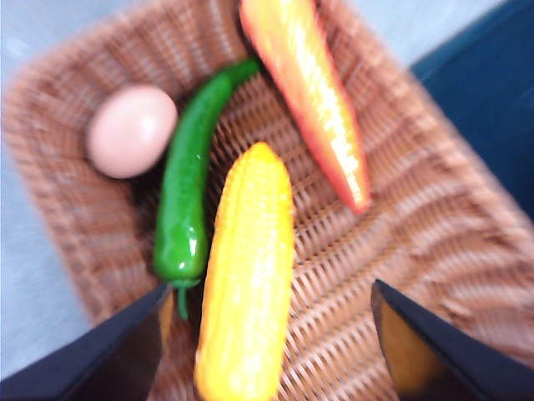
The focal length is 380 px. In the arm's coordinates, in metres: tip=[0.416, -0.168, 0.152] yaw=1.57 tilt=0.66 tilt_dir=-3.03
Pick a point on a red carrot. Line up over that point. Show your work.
Red carrot: pixel (309, 83)
Spot straight below the gripper: (287, 300)
Offset right in the image ≈ 0.014 m
Offset up in the image ≈ 0.116 m
Image right, in the arm's axes = (cos(yaw), sin(yaw)) = (cos(1.57), sin(1.57)) = (0.001, 1.000)
Image up, in the arm's axes = (-sin(yaw), cos(yaw)) = (-1.000, 0.001)
Move = offset right × image right + offset up × image up = 0.014 × (0.001, 1.000) + 0.116 × (-1.000, 0.001) = (-0.116, 0.014) m
New position = tip + move = (0.416, -0.168) + (-0.116, 0.014) = (0.300, -0.154) m
Distance to move = √((-0.116)² + 0.014²) = 0.117 m
Lined up before the move (within 0.02 m)? 0.117 ≥ 0.02, so no
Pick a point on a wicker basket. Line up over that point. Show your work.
Wicker basket: pixel (417, 217)
Spot straight below the gripper: (287, 300)
Offset right in the image ≈ 0.074 m
Offset up in the image ≈ 0.046 m
Image right, in the arm's axes = (cos(yaw), sin(yaw)) = (cos(1.57), sin(1.57)) = (0.001, 1.000)
Image up, in the arm's axes = (-sin(yaw), cos(yaw)) = (-1.000, 0.001)
Move = offset right × image right + offset up × image up = 0.074 × (0.001, 1.000) + 0.046 × (-1.000, 0.001) = (-0.046, 0.074) m
New position = tip + move = (0.416, -0.168) + (-0.046, 0.074) = (0.370, -0.094) m
Distance to move = √((-0.046)² + 0.074²) = 0.087 m
Lined up before the move (within 0.02 m)? 0.087 ≥ 0.02, so no
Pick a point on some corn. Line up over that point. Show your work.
Corn: pixel (246, 284)
Spot straight below the gripper: (287, 300)
Offset right in the image ≈ -0.019 m
Offset up in the image ≈ 0.007 m
Image right, in the arm's axes = (cos(yaw), sin(yaw)) = (cos(1.57), sin(1.57)) = (0.001, 1.000)
Image up, in the arm's axes = (-sin(yaw), cos(yaw)) = (-1.000, 0.001)
Move = offset right × image right + offset up × image up = -0.019 × (0.001, 1.000) + 0.007 × (-1.000, 0.001) = (-0.007, -0.019) m
New position = tip + move = (0.416, -0.168) + (-0.007, -0.019) = (0.409, -0.187) m
Distance to move = √((-0.007)² + (-0.019)²) = 0.02025 m
Lined up before the move (within 0.02 m)? 0.02025 ≥ 0.02, so no
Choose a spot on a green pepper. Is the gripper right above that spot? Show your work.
Green pepper: pixel (188, 192)
Spot straight below the gripper: (287, 300)
Offset right in the image ≈ -0.056 m
Offset up in the image ≈ 0.060 m
Image right, in the arm's axes = (cos(yaw), sin(yaw)) = (cos(1.57), sin(1.57)) = (0.001, 1.000)
Image up, in the arm's axes = (-sin(yaw), cos(yaw)) = (-1.000, 0.001)
Move = offset right × image right + offset up × image up = -0.056 × (0.001, 1.000) + 0.060 × (-1.000, 0.001) = (-0.060, -0.056) m
New position = tip + move = (0.416, -0.168) + (-0.060, -0.056) = (0.356, -0.224) m
Distance to move = √((-0.060)² + (-0.056)²) = 0.082 m
Lined up (within 0.02 m)? 0.082 ≥ 0.02, so no
